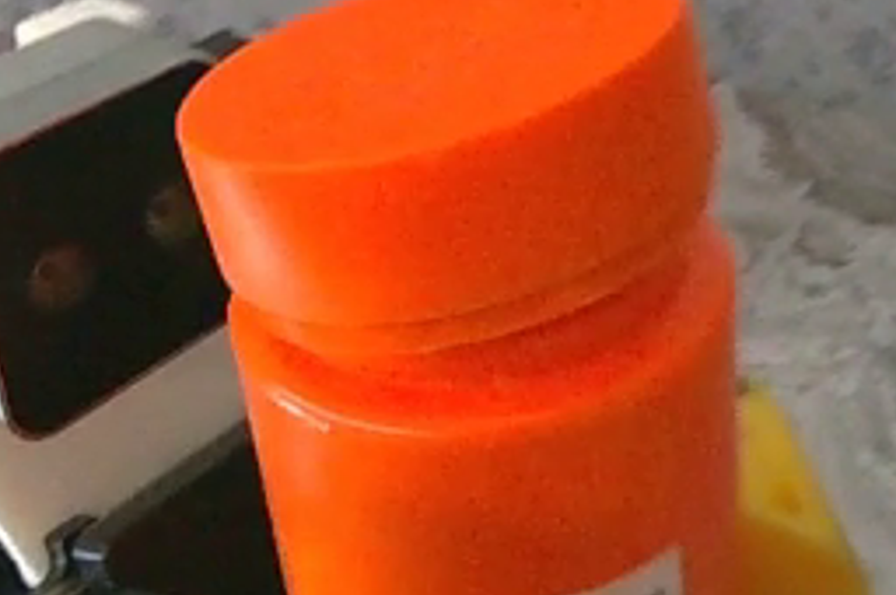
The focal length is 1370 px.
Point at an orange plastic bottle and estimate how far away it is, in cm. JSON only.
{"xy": [449, 169], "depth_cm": 10.9}
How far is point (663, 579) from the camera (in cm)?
13.0
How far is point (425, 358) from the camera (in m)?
0.118
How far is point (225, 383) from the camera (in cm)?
19.0
